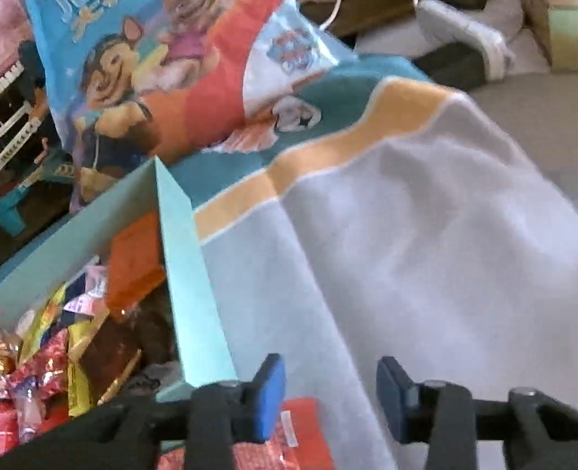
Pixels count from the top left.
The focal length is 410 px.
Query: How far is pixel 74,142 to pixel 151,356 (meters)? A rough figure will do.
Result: 0.33
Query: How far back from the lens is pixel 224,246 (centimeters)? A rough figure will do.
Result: 31
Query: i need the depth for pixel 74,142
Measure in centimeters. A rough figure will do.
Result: 44
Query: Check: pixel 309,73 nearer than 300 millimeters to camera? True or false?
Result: False.
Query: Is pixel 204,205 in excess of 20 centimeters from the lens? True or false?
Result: True.
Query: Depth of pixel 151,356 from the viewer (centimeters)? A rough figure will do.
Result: 24
